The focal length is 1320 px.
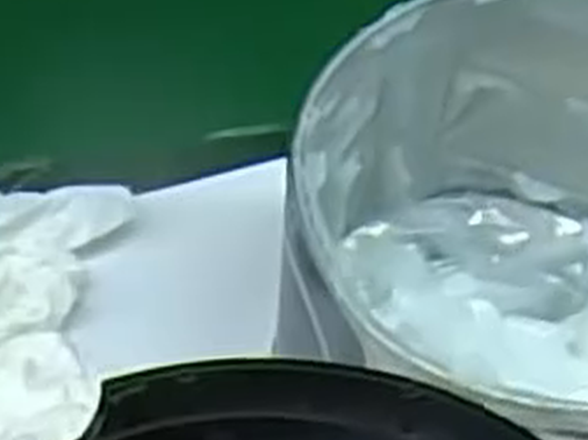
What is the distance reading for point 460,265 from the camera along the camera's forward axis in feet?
1.32

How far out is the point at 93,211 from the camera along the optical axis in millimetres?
391

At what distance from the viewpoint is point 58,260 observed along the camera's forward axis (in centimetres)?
38.5

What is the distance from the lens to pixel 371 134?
0.37 metres

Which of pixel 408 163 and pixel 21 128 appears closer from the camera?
pixel 408 163

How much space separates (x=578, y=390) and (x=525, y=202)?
12.9cm

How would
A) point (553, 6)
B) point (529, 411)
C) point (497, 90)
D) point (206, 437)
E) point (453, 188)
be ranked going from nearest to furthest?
point (206, 437)
point (529, 411)
point (553, 6)
point (497, 90)
point (453, 188)

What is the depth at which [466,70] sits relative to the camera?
36.5 centimetres

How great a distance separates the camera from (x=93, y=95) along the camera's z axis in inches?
37.58

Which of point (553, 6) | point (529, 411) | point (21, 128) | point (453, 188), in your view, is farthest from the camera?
point (21, 128)

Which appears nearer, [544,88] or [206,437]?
[206,437]

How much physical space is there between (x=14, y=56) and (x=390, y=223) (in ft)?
1.90

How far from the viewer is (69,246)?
0.39 m

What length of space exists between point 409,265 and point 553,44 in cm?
8.5

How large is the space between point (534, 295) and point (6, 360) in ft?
0.52

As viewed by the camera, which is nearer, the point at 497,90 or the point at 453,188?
the point at 497,90

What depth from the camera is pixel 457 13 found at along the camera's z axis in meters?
0.34

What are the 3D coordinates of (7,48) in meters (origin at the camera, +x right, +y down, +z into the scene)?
(-0.198, -0.119, 0.923)

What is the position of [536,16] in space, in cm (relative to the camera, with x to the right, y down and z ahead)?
(6.2, -5.2, 33.9)

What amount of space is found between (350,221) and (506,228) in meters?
0.05

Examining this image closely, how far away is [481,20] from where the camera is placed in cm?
34.1

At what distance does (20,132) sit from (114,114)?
69 millimetres

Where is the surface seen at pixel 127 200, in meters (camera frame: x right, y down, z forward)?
(-0.050, -0.006, 0.396)
